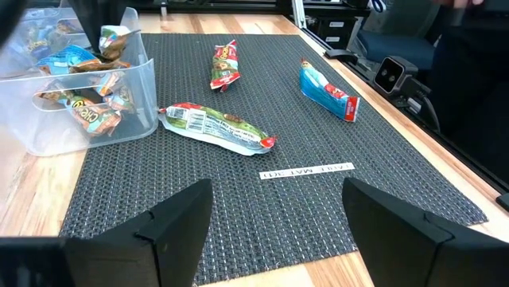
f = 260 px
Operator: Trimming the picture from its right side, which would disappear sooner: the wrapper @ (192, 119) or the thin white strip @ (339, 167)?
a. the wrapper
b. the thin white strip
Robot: b.
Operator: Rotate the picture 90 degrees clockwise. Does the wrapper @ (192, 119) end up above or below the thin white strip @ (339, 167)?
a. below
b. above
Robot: b.
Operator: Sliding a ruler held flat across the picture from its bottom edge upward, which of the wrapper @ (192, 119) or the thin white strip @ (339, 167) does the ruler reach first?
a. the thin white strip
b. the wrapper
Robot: a.
